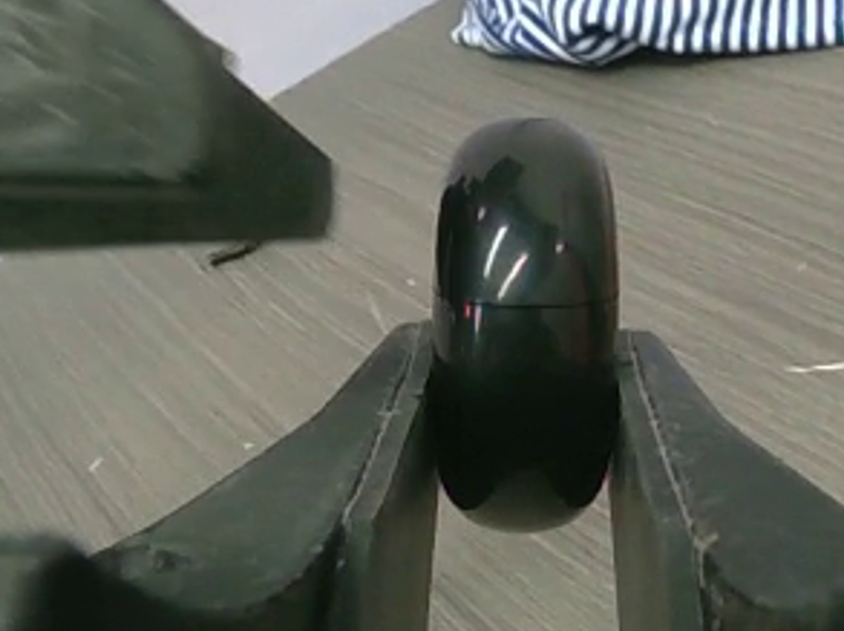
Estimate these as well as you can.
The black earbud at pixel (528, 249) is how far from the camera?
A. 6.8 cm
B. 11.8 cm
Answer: B
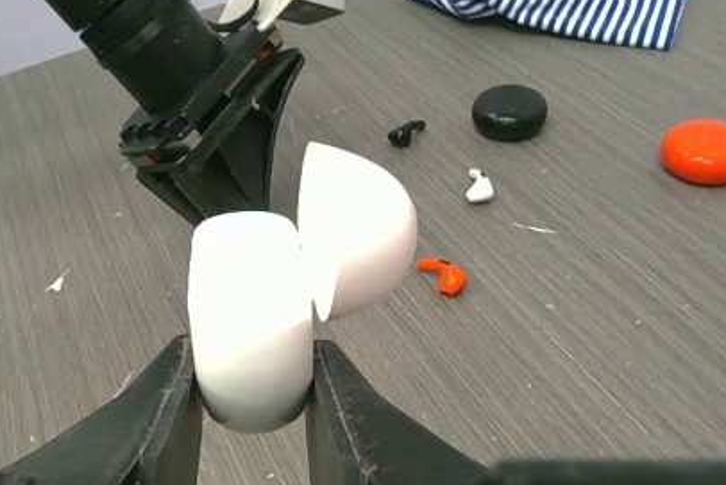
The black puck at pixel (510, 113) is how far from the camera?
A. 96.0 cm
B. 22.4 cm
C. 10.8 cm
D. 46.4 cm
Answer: D
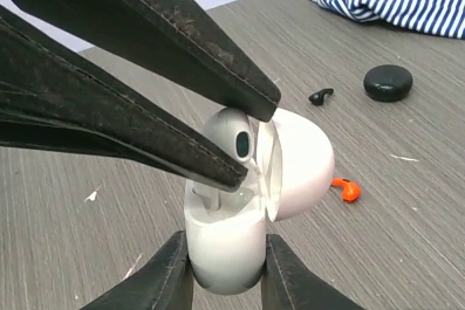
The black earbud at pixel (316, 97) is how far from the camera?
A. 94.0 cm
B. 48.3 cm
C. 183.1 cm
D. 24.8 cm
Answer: B
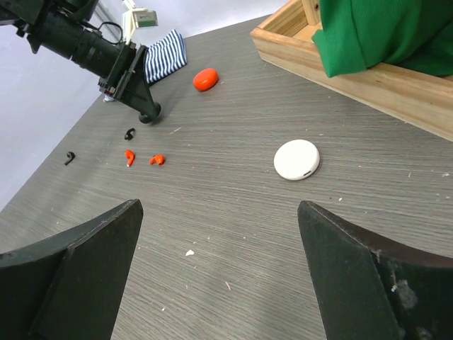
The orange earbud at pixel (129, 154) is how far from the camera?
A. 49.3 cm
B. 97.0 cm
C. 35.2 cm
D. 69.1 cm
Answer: A
